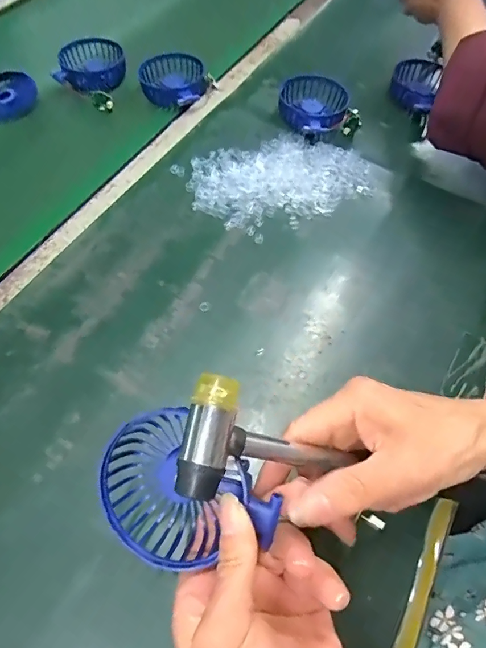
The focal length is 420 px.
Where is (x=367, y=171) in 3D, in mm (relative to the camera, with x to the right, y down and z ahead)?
(148, -181, 501)

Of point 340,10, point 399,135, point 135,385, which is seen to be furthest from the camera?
point 340,10

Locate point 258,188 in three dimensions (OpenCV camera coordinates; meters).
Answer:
(0.017, -0.150, 0.468)

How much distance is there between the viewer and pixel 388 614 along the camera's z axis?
287 mm

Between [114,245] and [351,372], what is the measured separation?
0.27 metres

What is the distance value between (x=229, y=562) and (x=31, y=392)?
228mm

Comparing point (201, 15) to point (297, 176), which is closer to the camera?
point (297, 176)

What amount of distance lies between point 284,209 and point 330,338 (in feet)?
0.53

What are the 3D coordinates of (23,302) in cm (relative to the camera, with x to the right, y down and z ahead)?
(-20.2, -2.0, 38.9)

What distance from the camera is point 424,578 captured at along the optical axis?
0.29 m

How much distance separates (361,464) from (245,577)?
7.9cm

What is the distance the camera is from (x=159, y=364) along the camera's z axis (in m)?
0.37

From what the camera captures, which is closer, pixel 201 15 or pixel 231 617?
pixel 231 617

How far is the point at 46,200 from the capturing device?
0.59 meters

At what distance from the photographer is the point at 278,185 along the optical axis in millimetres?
471

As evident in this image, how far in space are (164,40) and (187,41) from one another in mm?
90

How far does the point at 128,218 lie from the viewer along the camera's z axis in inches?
18.05

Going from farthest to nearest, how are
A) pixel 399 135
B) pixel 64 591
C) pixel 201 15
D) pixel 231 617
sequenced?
pixel 201 15, pixel 399 135, pixel 64 591, pixel 231 617

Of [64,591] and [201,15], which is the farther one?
[201,15]

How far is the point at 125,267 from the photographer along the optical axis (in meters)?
0.42

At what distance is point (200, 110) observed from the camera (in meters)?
0.57

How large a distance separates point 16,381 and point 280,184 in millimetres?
330

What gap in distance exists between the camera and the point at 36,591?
11.12 inches
